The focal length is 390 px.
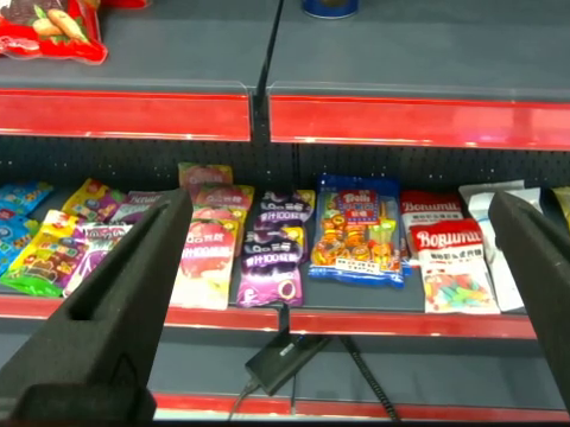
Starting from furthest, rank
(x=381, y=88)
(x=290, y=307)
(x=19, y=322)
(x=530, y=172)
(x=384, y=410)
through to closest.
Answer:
(x=19, y=322) → (x=384, y=410) → (x=530, y=172) → (x=290, y=307) → (x=381, y=88)

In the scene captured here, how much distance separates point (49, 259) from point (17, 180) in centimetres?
29.4

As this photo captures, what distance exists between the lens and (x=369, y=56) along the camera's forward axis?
379 mm

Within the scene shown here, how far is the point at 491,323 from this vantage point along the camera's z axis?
2.059 ft

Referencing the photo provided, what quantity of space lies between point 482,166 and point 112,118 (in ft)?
2.24

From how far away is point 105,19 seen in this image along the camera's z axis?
0.47 meters

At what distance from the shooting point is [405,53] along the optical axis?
380 mm

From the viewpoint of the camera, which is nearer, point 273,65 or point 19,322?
point 273,65

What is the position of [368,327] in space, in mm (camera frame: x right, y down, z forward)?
(141, 194, 647)

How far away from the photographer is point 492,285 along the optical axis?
648mm

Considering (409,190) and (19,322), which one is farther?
(19,322)

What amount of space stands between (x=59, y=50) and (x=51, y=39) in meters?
0.01

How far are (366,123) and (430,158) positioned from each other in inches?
18.52

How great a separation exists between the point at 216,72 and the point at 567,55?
0.34 metres

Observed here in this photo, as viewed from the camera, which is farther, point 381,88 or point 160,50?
point 160,50

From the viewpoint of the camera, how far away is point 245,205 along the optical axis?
0.77 metres

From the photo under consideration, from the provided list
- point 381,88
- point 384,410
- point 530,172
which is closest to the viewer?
point 381,88

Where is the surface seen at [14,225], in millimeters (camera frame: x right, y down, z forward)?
(-526, 25, 802)

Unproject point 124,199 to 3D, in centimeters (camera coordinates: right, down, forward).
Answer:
(-32.8, -2.7, 82.7)

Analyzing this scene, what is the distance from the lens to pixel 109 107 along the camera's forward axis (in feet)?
1.21

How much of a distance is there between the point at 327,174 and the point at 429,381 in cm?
56.3

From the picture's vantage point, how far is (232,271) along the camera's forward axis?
0.69 metres

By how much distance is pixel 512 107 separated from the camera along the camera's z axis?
32.4 centimetres
